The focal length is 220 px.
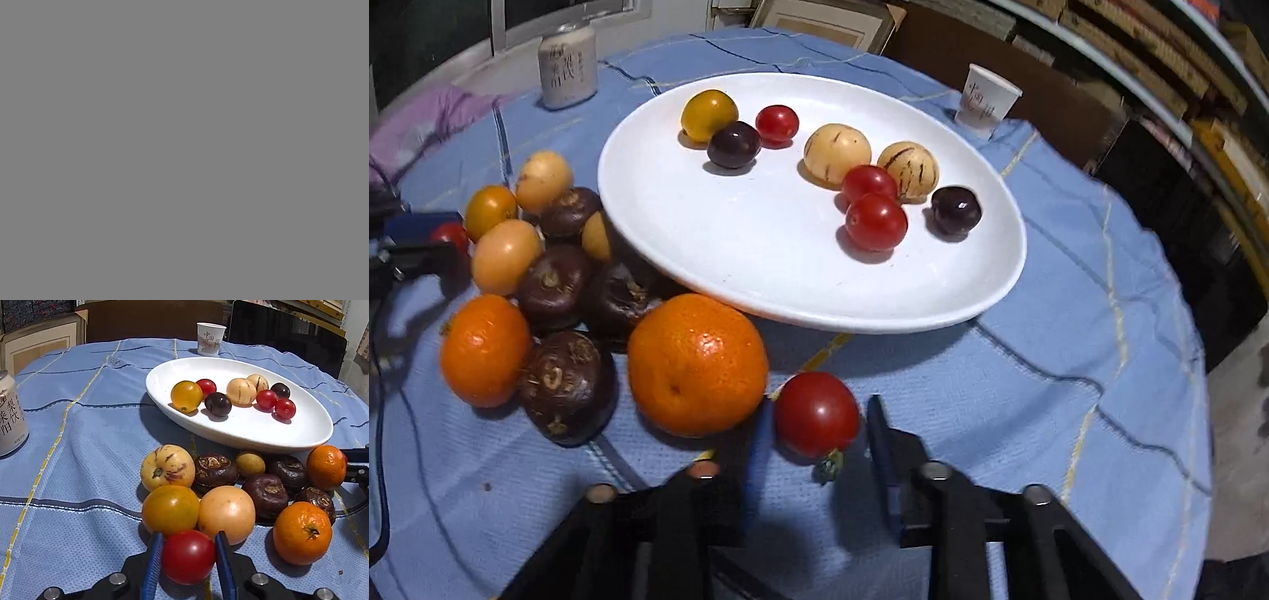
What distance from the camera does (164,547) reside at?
0.11 meters

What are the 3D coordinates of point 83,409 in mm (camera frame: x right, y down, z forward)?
(-134, -58, 267)

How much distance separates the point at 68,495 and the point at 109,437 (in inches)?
3.22

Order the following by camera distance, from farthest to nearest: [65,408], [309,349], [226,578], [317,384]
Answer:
[309,349] > [317,384] > [65,408] > [226,578]

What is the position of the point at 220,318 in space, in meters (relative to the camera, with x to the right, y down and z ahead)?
(0.218, -0.847, 1.203)

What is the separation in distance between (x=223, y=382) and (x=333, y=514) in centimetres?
26.8

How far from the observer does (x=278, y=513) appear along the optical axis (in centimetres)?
15.4

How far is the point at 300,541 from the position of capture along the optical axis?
0.12 meters

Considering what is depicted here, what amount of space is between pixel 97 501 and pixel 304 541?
15.1 centimetres

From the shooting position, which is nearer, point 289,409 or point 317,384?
point 289,409

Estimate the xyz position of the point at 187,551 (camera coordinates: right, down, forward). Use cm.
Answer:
(0.1, 5.3, 10.6)

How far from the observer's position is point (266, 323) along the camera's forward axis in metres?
1.16

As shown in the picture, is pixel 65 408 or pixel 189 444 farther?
pixel 65 408

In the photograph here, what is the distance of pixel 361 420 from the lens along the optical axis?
35.9cm

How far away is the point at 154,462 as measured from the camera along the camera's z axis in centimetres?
15.8

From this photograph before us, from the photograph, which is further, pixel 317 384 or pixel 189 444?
pixel 317 384

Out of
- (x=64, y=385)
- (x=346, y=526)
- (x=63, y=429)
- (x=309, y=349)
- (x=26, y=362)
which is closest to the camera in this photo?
(x=346, y=526)

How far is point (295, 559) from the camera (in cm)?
11.8

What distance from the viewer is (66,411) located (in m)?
0.26

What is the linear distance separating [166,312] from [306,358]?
101.0 cm

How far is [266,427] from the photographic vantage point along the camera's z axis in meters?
0.26

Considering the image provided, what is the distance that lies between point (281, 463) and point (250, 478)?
40mm

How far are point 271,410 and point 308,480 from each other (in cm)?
13.6
